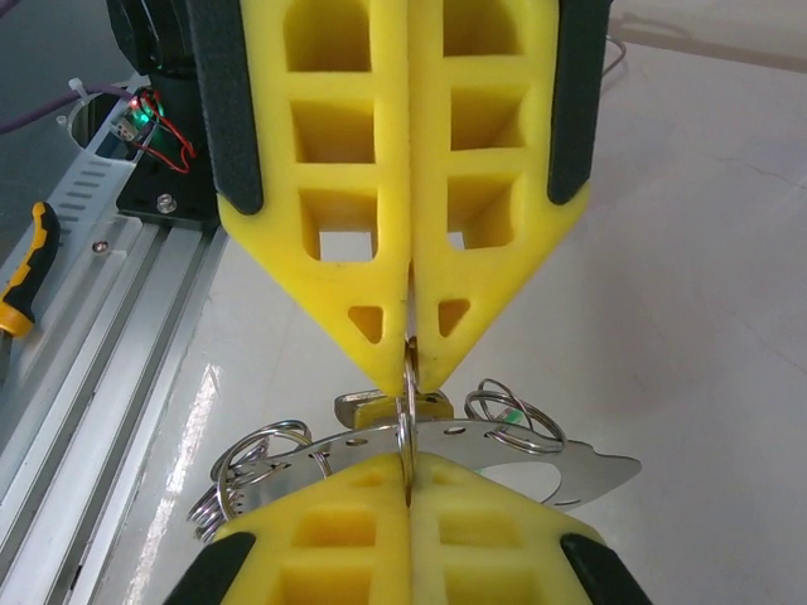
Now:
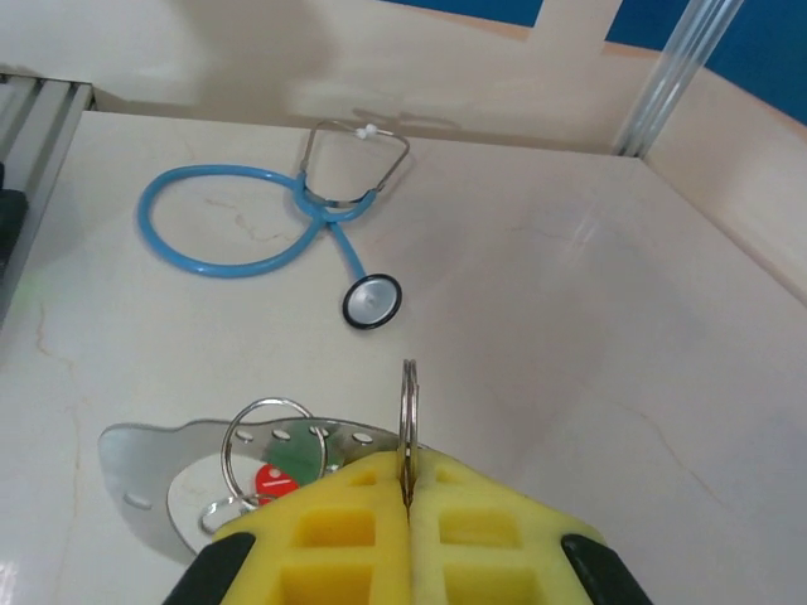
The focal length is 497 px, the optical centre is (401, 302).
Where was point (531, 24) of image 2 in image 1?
out of view
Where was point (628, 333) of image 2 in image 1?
out of view
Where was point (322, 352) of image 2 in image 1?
hidden
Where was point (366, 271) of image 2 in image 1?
hidden
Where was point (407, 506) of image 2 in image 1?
on the gripper
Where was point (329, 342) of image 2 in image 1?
hidden
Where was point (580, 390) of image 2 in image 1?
[742, 331]
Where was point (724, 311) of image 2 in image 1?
out of view
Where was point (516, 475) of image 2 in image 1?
[647, 386]
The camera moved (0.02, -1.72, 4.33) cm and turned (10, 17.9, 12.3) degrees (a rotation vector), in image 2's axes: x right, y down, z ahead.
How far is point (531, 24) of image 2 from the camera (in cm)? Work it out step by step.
In image 1: out of view, so can't triangulate
Depth by eye ≈ 59.7 cm
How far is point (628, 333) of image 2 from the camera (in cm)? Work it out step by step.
In image 1: out of view, so can't triangulate
Depth by eye ≈ 41.9 cm
